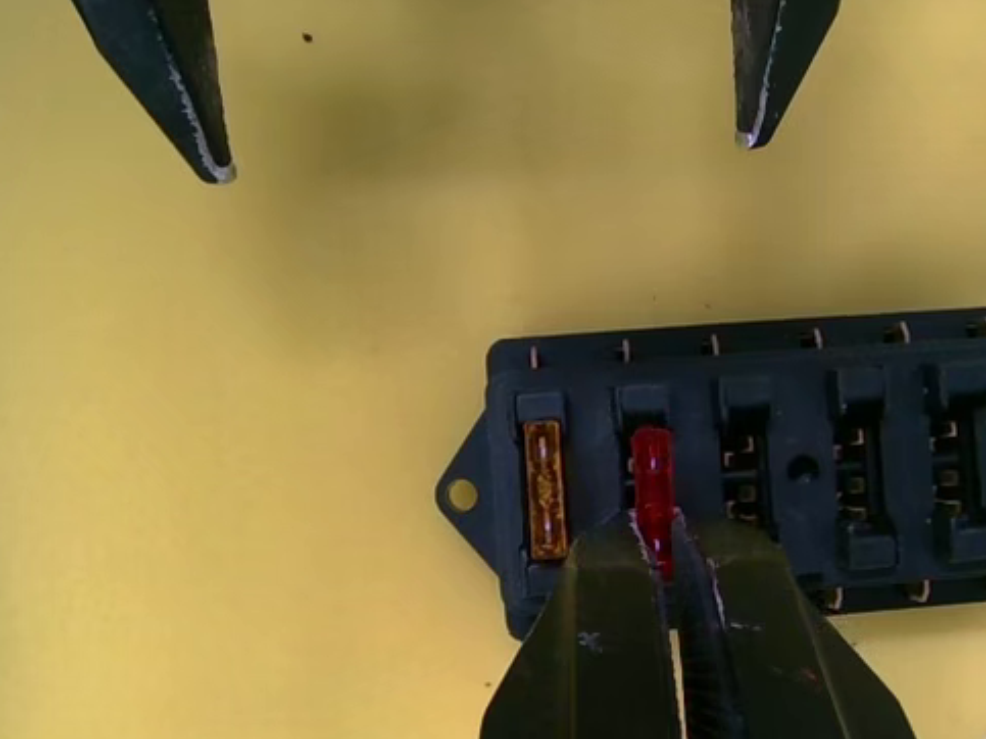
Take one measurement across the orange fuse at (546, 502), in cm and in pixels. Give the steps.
Actual size ≈ 2.0 cm
Edges: (541, 421), (550, 560)
Size in the image = √((550 − 541)² + (560 − 421)²) = 139 px
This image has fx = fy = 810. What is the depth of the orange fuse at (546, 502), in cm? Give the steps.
Distance from the camera = focal length × actual size / size in the image = 810 × 2.0 / 139 = 11.7 cm
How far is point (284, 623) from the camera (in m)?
0.140
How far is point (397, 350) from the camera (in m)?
0.142
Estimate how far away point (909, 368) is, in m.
0.119
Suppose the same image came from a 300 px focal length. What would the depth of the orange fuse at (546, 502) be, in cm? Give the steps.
Distance from the camera = focal length × actual size / size in the image = 300 × 2.0 / 139 = 4.3 cm
